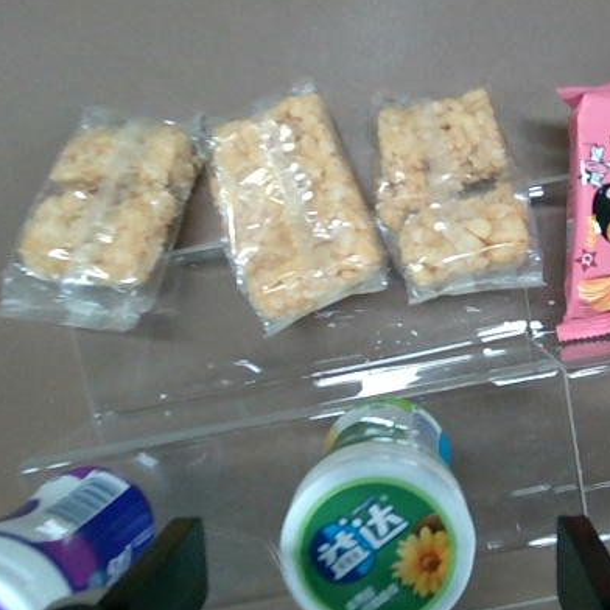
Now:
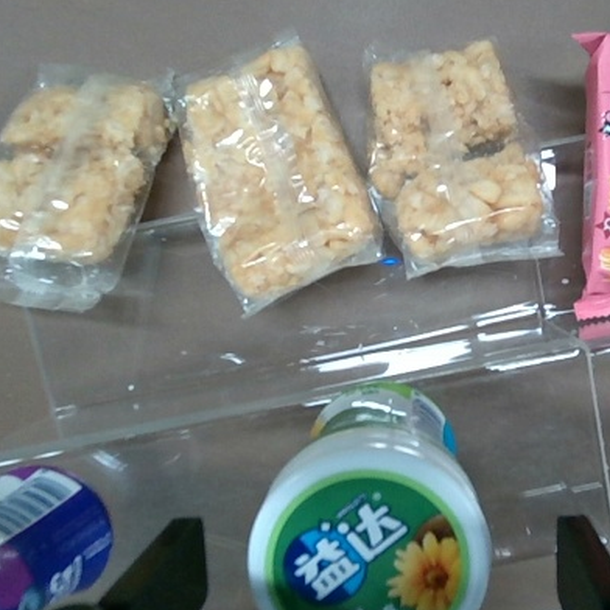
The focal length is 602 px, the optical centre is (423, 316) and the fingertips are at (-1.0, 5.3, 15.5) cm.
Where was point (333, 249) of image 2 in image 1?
[344, 278]
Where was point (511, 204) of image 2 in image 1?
[501, 240]
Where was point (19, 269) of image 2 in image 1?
[69, 294]
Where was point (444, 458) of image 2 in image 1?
[438, 467]
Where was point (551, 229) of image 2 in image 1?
[536, 262]
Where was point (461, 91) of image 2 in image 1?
[458, 136]
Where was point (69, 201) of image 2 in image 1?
[112, 234]
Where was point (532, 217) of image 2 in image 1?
[520, 251]
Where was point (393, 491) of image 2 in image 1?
[397, 494]
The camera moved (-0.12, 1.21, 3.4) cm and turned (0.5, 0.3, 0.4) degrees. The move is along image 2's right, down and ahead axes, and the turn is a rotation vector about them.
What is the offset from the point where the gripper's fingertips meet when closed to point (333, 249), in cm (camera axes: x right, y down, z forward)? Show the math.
Match in image 1: (344, 278)
Lens distortion: small
Corrected for the turn = (344, 278) rotated by (-0.5, -0.3, -0.4) degrees = (341, 284)
Disparity in y = 284 - 249 = 35 px
Pixels from centre = 284 - 316 = -32 px
Depth = (focal length * move down - pixels from centre * move ahead) / disparity = (602 * 1.21 - (-32) * 3.4) / 35 = (728.42 - (-108.8)) / 35 = 837.22 / 35 = 23.9 cm
Right of the camera = (x - centre x) * depth / focal length = (333 - 423) * 23.9 / 602 = -3.6 cm
Down from the camera = (y - centre y) * depth / focal length = (249 - 316) * 23.9 / 602 = -2.7 cm
Offset = (right, down, depth) - fingertips = (-3.6, -2.7, 23.9) - (-1.0, 5.3, 15.5) = (-2.6, -8.0, 8.4) cm
If I closed now, would that point be between the fingertips? no
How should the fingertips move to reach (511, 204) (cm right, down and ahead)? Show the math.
Match in image 1: (501, 240)
Lens distortion: small
Corrected for the turn = (501, 240) rotated by (-0.5, -0.3, -0.4) degrees = (497, 245)
Disparity in y = 245 - 204 = 41 px
Pixels from centre = 245 - 316 = -71 px
Depth = (focal length * move down - pixels from centre * move ahead) / disparity = (602 * 1.21 - (-71) * 3.4) / 41 = (728.42 - (-241.4)) / 41 = 969.82 / 41 = 23.7 cm
Right of the camera = (x - centre x) * depth / focal length = (511 - 423) * 23.7 / 602 = 3.5 cm
Down from the camera = (y - centre y) * depth / focal length = (204 - 316) * 23.7 / 602 = -4.4 cm
Offset = (right, down, depth) - fingertips = (3.5, -4.4, 23.7) - (-1.0, 5.3, 15.5) = (4.5, -9.7, 8.2) cm
If I closed now, would that point be between the fingertips? no
